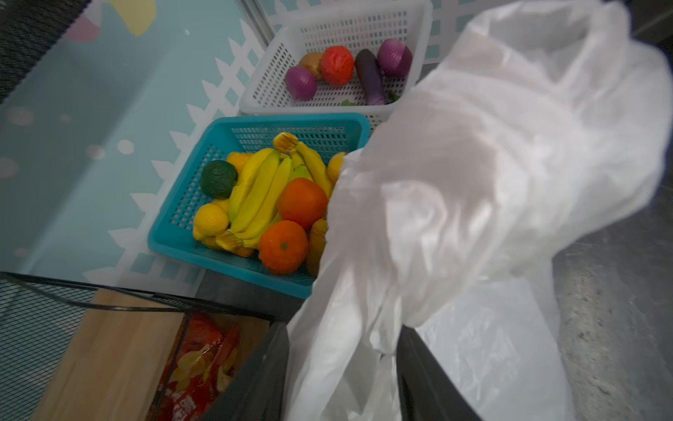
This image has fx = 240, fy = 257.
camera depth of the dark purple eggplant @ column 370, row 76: 48cm
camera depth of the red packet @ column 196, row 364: 31cm
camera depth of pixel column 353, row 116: 37cm
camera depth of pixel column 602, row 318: 27cm
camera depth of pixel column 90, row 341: 27cm
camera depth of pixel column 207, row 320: 36cm
